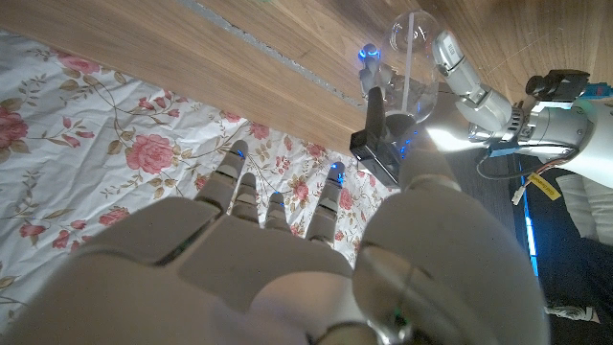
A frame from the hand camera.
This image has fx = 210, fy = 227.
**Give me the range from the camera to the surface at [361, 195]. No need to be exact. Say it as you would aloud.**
thirty-five inches

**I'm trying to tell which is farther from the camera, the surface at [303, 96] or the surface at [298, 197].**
the surface at [298, 197]

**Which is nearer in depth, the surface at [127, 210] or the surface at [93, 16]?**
the surface at [93, 16]

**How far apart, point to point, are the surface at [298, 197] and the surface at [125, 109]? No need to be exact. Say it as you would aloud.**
seventeen inches

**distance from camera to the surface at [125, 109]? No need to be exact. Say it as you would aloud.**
seventeen inches

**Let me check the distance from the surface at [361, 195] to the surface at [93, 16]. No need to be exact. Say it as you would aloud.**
thirty-three inches

